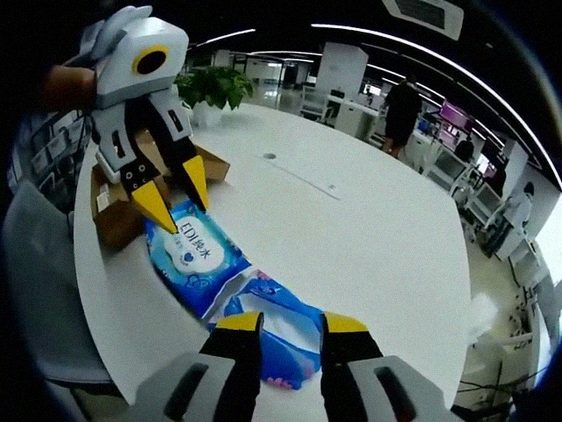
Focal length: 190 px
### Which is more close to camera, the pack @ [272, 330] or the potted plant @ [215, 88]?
I'd say the pack.

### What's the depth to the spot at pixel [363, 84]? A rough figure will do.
Roughly 4.05m.

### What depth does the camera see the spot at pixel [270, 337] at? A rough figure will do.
The spot at pixel [270, 337] sits about 0.15m away.

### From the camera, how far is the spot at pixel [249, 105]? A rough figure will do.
Roughly 1.13m from the viewpoint.

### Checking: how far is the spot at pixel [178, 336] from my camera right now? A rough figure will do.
Approximately 0.18m.

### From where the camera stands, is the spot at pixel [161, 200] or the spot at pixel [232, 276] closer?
The spot at pixel [161, 200] is the nearer one.

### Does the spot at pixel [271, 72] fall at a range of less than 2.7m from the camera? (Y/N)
N

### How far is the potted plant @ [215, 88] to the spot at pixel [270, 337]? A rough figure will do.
Looks like 0.82m.

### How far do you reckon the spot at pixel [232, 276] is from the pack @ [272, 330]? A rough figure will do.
Looks like 0.09m.

